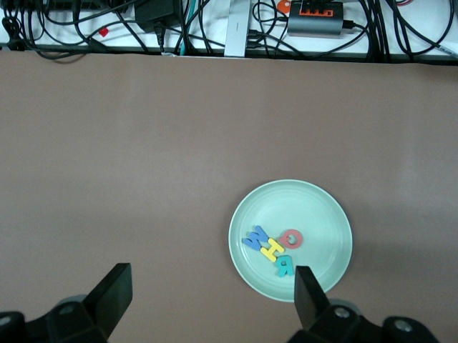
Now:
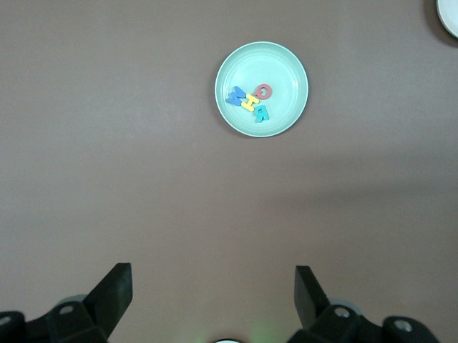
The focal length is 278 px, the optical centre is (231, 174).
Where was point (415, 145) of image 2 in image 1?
out of view
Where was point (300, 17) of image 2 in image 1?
[351, 155]
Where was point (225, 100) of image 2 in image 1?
[241, 240]
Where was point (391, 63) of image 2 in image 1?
out of view
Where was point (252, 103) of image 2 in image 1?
[275, 251]
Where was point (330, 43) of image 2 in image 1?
[388, 193]
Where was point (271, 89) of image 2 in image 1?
[302, 237]
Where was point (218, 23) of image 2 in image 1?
[248, 147]
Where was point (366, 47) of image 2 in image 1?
[438, 205]
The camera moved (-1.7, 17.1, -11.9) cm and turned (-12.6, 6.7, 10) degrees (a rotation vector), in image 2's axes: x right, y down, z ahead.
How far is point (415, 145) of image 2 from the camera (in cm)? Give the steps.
In image 1: out of view, so can't triangulate
Estimated depth ≈ 63.3 cm
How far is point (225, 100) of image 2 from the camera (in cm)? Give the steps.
In image 1: (241, 240)
Lens distortion: small
Without the rotation = (241, 240) rotated by (12.6, -6.7, -10) degrees = (214, 178)
Disparity in y = 178 − 100 = 78 px
Pixels from centre = 178 − 174 = 4 px
Depth = (focal length × move down − pixels from centre × move ahead) / disparity = (278 × 17.1 − 4 × (-11.9)) / 78 = (4753.8 − (-47.6)) / 78 = 4801.4 / 78 = 61.6 cm
